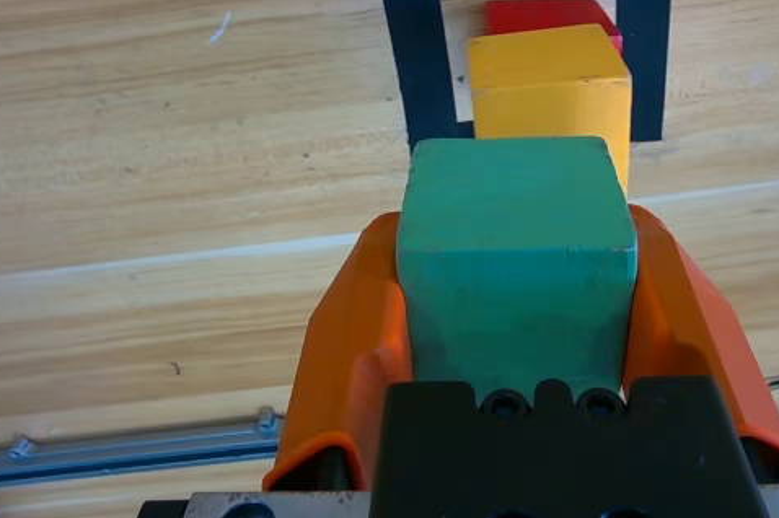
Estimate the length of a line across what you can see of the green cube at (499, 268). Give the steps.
Physical span ≈ 4.0 cm
Edge pixels: (398, 271), (638, 266)
Span in the image = √((638 − 398)² + (271 − 266)²) = 240 px
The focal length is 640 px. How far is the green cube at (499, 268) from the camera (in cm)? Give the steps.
Distance = focal length × physical span / span in the image = 640 × 4.0 / 240 = 10.7 cm
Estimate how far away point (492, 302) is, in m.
0.113
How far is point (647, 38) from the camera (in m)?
0.236
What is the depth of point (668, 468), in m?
0.067
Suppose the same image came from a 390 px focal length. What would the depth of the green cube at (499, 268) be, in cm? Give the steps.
Distance = focal length × physical span / span in the image = 390 × 4.0 / 240 = 6.5 cm
